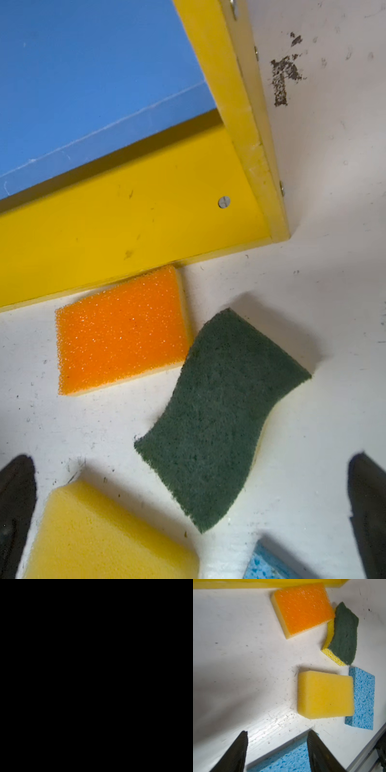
Tell me which way, left or right, the TCP should go for the blue sponge seen at (286, 759).
[A] left
[B] right
[B] right
Give the vertical distance between the gripper's pointing direction and the blue sponge seen at (286, 759) in the hand-mounted camera view.
[A] down: 0.09 meters
[B] up: 0.09 meters
[A] down: 0.09 meters
